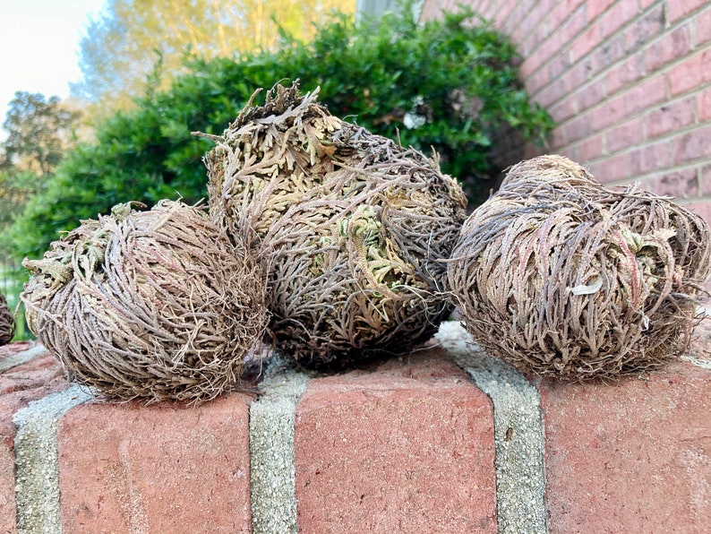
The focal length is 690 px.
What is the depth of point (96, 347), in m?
0.188
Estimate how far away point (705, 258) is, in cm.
18.8
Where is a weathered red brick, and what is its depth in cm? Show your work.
Position in the image: (395, 452)
Edge pixels: (296, 457), (493, 446)
Span in pixels = √((493 − 296)² + (457 − 446)²) = 197 px
Physical span ≈ 5.8 cm
Depth = focal length × physical span ÷ span in pixels = 690 × 5.8 ÷ 197 = 20.3 cm
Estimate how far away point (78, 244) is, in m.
0.201
